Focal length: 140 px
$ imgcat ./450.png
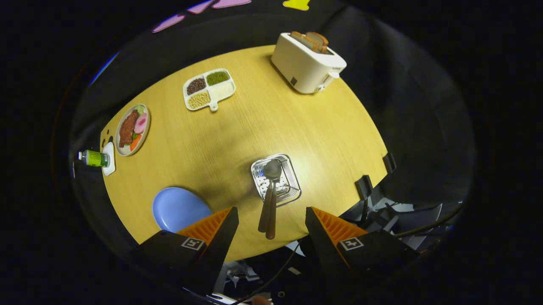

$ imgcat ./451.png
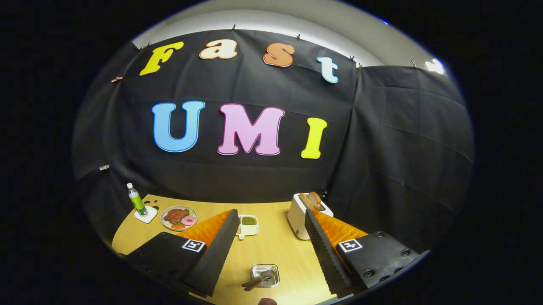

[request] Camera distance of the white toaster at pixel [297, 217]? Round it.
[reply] 20 inches
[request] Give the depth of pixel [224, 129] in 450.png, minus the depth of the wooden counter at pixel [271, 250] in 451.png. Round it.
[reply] -3 inches
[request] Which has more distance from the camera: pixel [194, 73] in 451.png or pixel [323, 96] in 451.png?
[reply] Pixel [323, 96] in 451.png
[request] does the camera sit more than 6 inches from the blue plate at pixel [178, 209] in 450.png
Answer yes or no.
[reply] Yes
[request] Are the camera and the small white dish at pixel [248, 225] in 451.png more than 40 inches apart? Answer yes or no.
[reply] No
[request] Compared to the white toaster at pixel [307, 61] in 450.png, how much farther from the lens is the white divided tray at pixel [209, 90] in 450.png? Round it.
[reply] 4 inches
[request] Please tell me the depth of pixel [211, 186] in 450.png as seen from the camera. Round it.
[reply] 12 inches
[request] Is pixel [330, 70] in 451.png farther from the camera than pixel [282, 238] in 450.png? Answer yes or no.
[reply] Yes
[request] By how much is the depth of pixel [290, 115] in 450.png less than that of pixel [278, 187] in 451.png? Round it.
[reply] 20 inches
